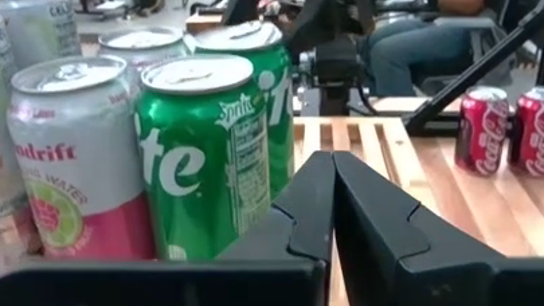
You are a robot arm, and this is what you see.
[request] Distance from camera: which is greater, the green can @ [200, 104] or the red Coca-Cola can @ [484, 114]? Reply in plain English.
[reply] Between the green can @ [200, 104] and the red Coca-Cola can @ [484, 114], the more distant from the lens is the red Coca-Cola can.
